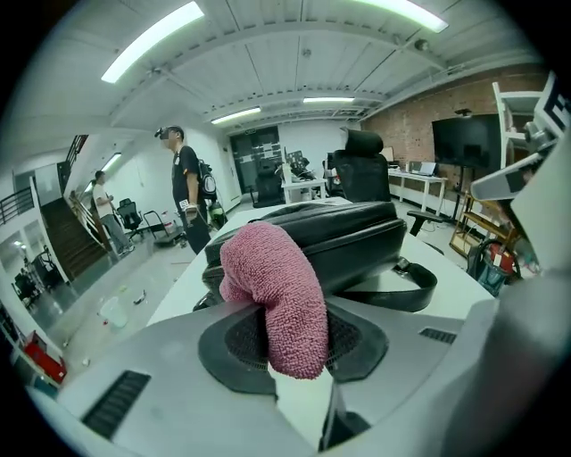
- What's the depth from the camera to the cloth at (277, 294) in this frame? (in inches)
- 3.0 in
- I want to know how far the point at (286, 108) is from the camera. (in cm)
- 311.9 cm
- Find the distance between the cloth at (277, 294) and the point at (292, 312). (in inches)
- 0.6 in
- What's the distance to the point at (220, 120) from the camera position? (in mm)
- 2417 mm
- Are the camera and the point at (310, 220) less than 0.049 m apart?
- no
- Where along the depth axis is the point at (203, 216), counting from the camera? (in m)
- 1.140 m
